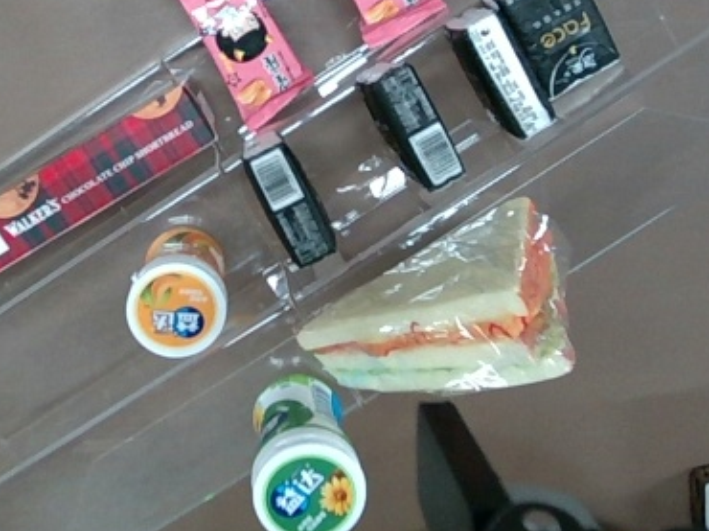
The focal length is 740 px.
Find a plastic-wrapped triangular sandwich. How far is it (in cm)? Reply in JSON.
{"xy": [464, 317], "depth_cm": 33.3}
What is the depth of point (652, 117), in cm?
56.2
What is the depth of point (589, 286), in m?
0.582
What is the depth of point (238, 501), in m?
0.605
